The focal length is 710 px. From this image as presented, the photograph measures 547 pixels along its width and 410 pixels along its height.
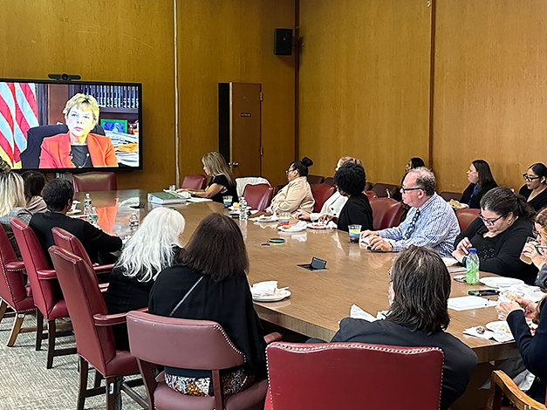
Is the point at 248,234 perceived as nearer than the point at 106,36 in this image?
Yes

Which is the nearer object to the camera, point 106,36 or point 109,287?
point 109,287

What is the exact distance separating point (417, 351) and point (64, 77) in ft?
29.9

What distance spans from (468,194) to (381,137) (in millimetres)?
2293

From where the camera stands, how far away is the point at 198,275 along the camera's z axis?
121 inches

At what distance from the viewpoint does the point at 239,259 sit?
122 inches

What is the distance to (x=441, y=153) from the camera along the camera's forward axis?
30.5 feet

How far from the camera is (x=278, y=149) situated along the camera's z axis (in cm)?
1223

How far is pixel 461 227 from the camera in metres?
5.30

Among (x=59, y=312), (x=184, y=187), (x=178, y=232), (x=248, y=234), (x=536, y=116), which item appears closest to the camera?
(x=178, y=232)

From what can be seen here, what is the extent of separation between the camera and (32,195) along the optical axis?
19.6 feet

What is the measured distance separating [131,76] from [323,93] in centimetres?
311

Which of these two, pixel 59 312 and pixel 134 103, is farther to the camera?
pixel 134 103

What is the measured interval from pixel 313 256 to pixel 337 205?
2.20 metres

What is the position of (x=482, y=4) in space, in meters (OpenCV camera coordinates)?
(2.53, -2.41, 8.52)

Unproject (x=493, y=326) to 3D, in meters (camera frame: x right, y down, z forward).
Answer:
(0.89, 0.50, 2.87)

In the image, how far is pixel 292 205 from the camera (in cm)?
715

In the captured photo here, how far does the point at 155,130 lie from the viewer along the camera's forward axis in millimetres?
11234

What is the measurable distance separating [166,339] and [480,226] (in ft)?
8.32

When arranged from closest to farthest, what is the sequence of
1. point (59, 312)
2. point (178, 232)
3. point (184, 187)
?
1. point (178, 232)
2. point (59, 312)
3. point (184, 187)

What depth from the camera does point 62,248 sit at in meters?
4.01

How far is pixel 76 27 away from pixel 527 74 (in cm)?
639

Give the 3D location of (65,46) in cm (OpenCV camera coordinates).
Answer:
(-303, -231, 1042)
